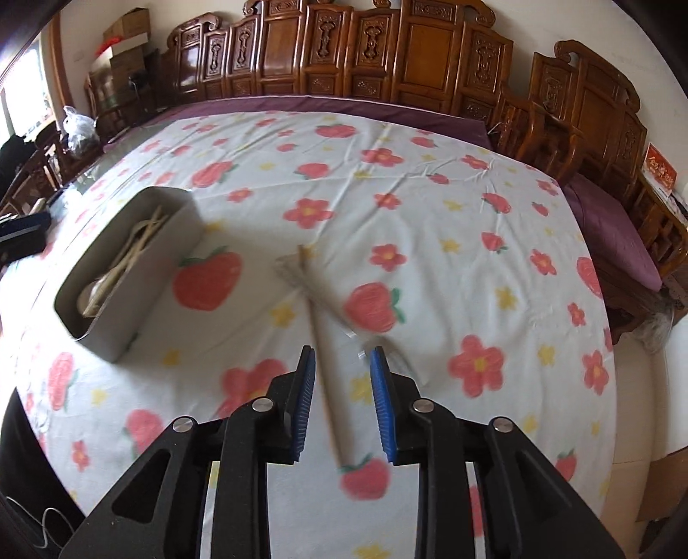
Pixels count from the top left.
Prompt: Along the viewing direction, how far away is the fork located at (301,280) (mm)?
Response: 245 mm

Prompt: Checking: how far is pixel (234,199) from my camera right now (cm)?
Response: 32.1 cm

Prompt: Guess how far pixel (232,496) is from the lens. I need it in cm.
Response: 4.1 cm

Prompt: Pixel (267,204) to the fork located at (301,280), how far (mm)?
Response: 131 mm

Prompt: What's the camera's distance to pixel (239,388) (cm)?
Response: 18.8 cm

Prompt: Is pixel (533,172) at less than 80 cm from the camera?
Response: yes

